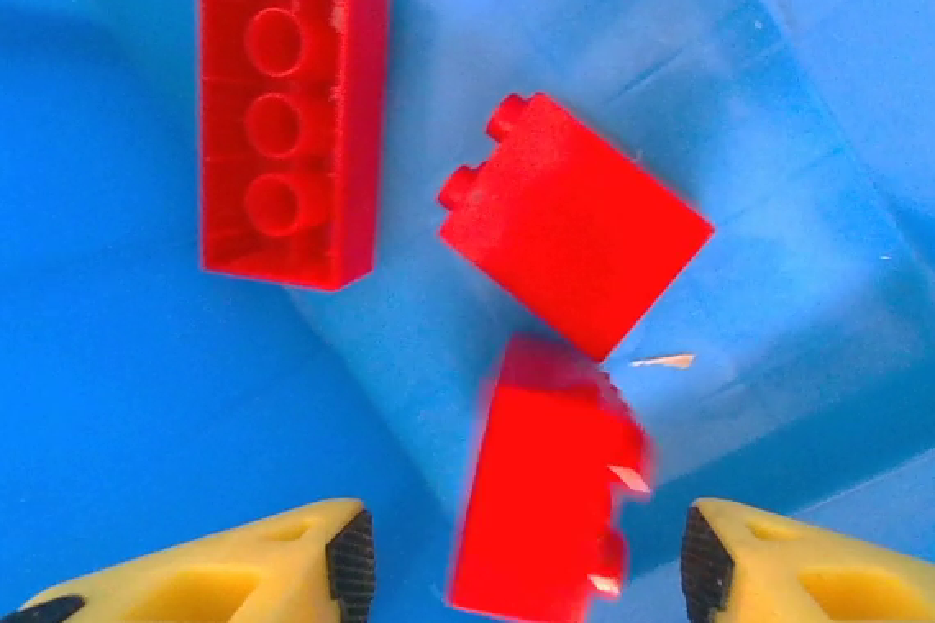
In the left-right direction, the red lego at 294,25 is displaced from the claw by 46 millimetres to the left.
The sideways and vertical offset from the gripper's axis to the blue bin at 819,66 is 59 millimetres to the right and 56 millimetres up.
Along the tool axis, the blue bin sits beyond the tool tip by 66 millimetres.
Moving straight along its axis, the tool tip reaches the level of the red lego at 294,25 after 67 millimetres.
